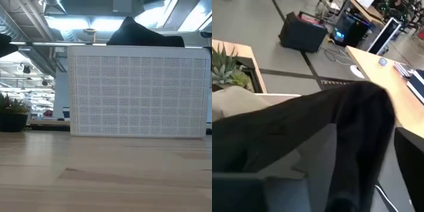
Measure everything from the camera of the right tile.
fingertips to the black garment at pixel (360, 127): 10.2 centimeters
